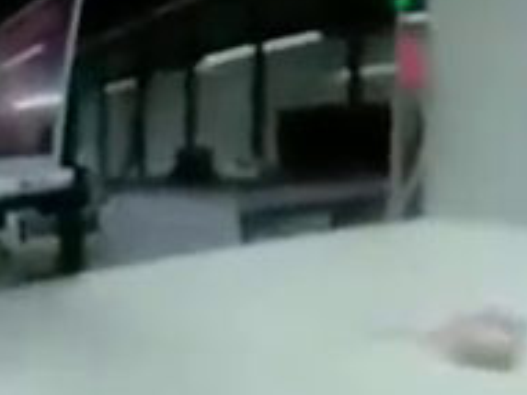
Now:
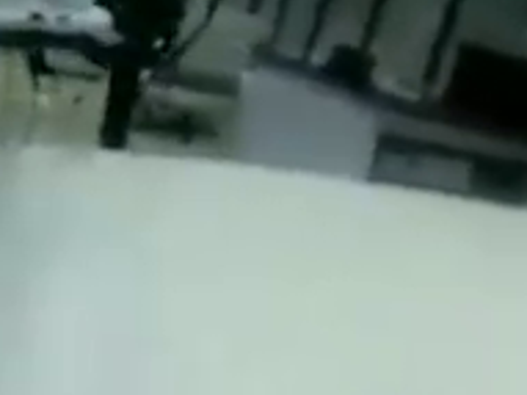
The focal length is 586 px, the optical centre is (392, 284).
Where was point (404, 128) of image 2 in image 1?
[259, 202]
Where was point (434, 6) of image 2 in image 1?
[240, 83]
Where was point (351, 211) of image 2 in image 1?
[274, 259]
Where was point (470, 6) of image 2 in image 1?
[273, 72]
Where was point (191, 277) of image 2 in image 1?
[216, 312]
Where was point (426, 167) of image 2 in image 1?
[288, 228]
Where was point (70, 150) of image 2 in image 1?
[62, 280]
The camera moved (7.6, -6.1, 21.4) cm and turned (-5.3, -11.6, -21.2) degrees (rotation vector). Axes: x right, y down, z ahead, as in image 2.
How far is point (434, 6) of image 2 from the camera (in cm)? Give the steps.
Same point in image 1: (240, 83)
Lens distortion: too large to triangulate
Estimated depth: about 375.6 cm
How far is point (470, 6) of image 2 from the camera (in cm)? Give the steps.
Same point in image 1: (273, 72)
Lens distortion: too large to triangulate
Estimated depth: about 357.5 cm
